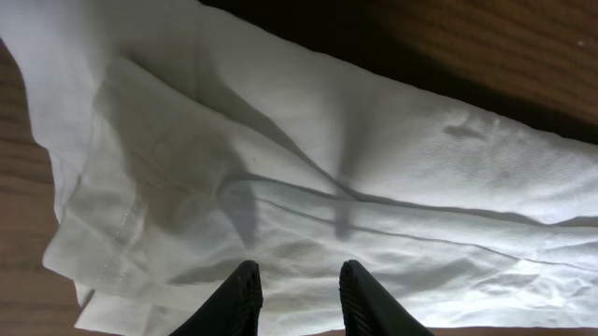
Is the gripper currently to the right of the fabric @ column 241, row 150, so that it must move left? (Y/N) Y
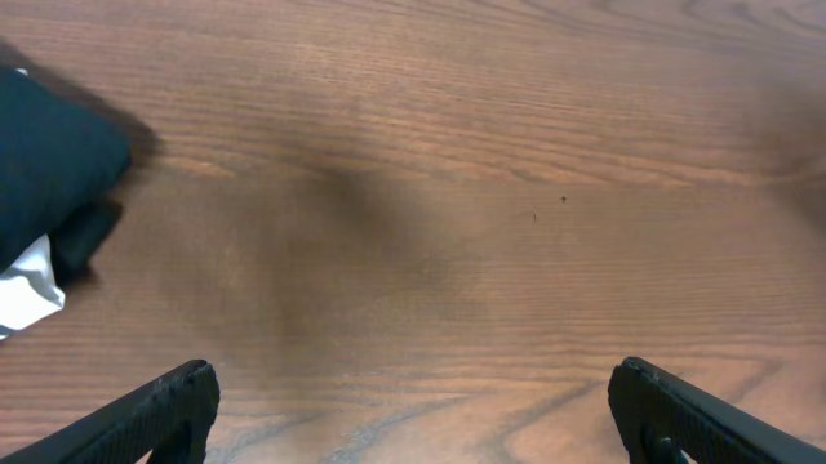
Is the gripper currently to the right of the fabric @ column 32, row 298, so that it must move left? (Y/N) Y
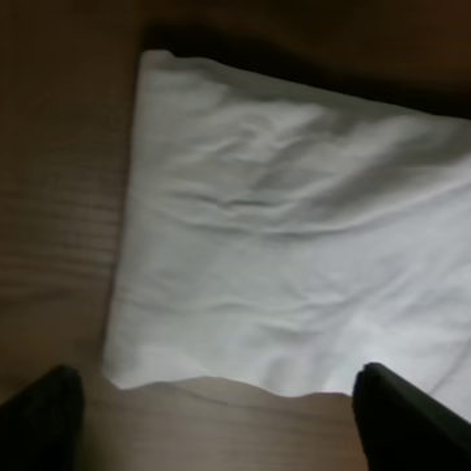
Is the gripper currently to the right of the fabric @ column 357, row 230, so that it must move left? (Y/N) N
